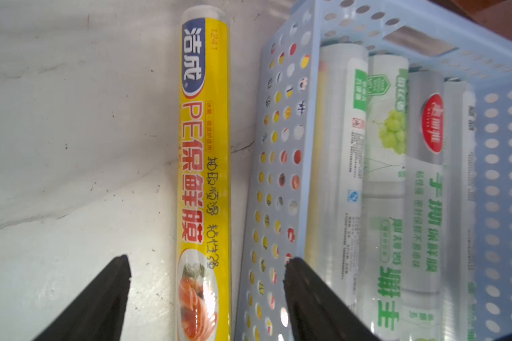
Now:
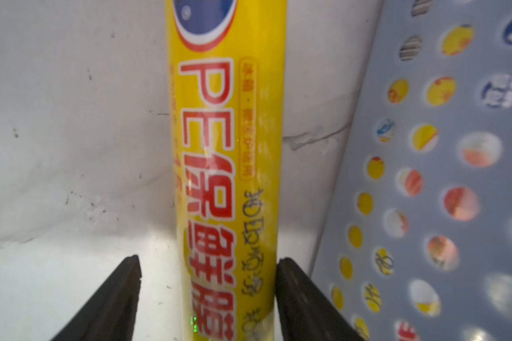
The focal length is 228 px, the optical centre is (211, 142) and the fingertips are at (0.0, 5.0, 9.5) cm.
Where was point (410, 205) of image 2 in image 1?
[273, 168]
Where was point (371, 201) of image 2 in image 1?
[263, 174]
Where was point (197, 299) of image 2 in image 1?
[184, 218]
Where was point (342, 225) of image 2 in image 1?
[255, 191]
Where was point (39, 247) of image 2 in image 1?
[68, 221]
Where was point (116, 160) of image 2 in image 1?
[124, 162]
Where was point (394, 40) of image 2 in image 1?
[263, 99]
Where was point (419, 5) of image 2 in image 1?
[269, 84]
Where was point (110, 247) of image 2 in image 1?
[116, 219]
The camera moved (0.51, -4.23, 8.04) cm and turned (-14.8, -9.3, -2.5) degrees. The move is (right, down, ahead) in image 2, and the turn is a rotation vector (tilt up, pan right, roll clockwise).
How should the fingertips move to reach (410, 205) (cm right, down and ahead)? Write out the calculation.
Match in image 1: (273, 168)
Lens distortion: small
Without the rotation = (273, 168) rotated by (14.8, 9.3, 2.5) degrees = (315, 112)
Parallax in x = 315 - 410 = -95 px
Pixels from centre = 315 - 211 = 104 px
Depth = (focal length × move right - pixels from centre × move ahead) / parallax = (228 × 0.51 - 104 × 8.04) / (-95) = (116.28 - 836.16) / (-95) = -719.88 / (-95) = 7.6 cm
Right of the camera = (x - centre x) × depth / focal length = (410 - 211) × 7.6 / 228 = 6.6 cm
Down from the camera = (y - centre y) × depth / focal length = (205 - 142) × 7.6 / 228 = 2.1 cm
From the fingertips = (right, down, depth) - fingertips = (6.6, 2.1, 7.6) - (0.0, 5.0, 9.5) = (6.6, -2.9, -1.9) cm
Between the fingers? no
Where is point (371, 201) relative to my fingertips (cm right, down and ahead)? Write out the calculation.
Match in image 1: (263, 174)
Lens distortion: small
Without the rotation = (263, 174) rotated by (14.8, 9.3, 2.5) degrees = (303, 118)
Parallax in y = 118 - 201 = -83 px
Pixels from centre = 118 - 142 = -24 px
Depth = (focal length × move down - pixels from centre × move ahead) / parallax = (228 × (-4.23) - (-24) × 8.04) / (-83) = (-964.44 - (-192.96)) / (-83) = -771.48 / (-83) = 9.3 cm
Right of the camera = (x - centre x) × depth / focal length = (371 - 211) × 9.3 / 228 = 6.5 cm
Down from the camera = (y - centre y) × depth / focal length = (201 - 142) × 9.3 / 228 = 2.4 cm
From the fingertips = (right, down, depth) - fingertips = (6.5, 2.4, 9.3) - (0.0, 5.0, 9.5) = (6.5, -2.6, -0.2) cm
Between the fingers? no
